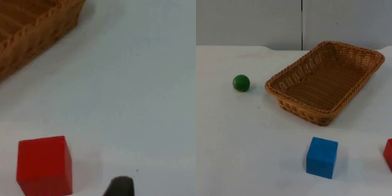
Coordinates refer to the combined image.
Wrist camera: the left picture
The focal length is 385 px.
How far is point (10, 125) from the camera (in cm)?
49.0
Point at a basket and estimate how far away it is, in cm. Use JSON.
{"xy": [25, 41], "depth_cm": 51.4}
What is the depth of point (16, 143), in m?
0.472
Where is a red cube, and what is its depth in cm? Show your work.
Location: (45, 168)
Endpoints: (16, 171), (71, 164)
Size in pixels = √((71 − 16)² + (171 − 164)²) = 55 px
Actual size ≈ 6.0 cm
Depth = focal length × actual size / size in pixels = 385 × 6.0 / 55 = 42.0 cm
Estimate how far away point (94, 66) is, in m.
0.559
